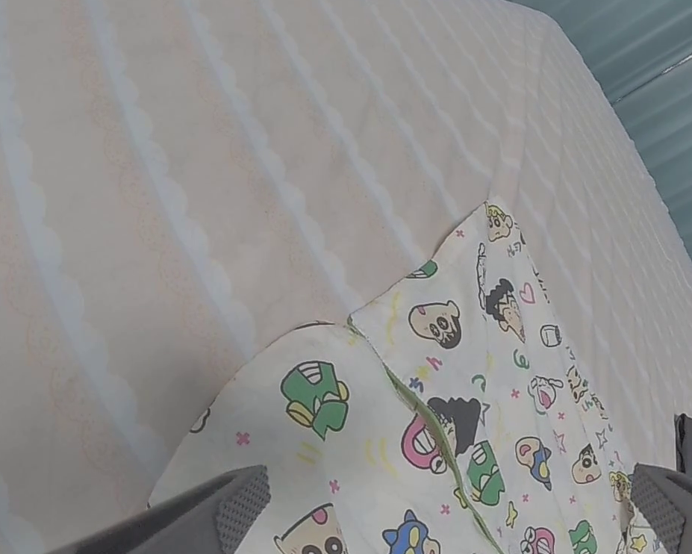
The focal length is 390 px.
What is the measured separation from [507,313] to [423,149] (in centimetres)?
18.3

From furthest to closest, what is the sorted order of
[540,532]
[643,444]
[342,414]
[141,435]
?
1. [643,444]
2. [540,532]
3. [342,414]
4. [141,435]

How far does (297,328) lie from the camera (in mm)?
244

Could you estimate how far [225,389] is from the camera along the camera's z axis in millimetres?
210

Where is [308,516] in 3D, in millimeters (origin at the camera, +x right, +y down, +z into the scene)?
(-26, 132, 200)

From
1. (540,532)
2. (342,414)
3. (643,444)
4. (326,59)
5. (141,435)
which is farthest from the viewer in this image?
(643,444)

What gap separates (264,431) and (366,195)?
194 millimetres

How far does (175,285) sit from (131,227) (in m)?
0.042

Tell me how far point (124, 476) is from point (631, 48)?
1.559m

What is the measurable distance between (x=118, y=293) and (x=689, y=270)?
1301 millimetres

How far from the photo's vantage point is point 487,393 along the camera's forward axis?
300 mm

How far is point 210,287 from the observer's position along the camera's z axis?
0.752ft

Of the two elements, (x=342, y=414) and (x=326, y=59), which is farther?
(x=326, y=59)

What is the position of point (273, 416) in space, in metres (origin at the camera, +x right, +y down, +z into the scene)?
(-0.042, 0.077, 0.213)

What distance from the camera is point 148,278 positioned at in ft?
0.700

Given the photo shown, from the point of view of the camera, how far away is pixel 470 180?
1.285 feet

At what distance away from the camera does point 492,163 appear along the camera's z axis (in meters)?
0.426

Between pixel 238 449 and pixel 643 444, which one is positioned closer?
pixel 238 449

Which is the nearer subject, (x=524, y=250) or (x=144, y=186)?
(x=144, y=186)

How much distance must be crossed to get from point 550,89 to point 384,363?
0.687 m

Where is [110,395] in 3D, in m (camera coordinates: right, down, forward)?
(-0.120, 0.057, 0.184)

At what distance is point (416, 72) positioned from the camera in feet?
1.375

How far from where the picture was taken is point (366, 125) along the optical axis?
34.5 cm
